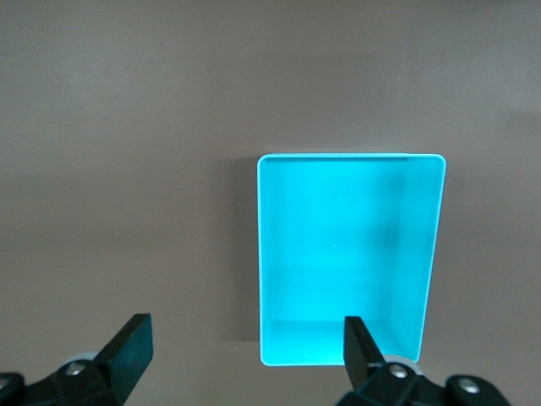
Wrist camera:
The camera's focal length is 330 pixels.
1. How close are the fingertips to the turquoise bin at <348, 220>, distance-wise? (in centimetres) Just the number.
39.8
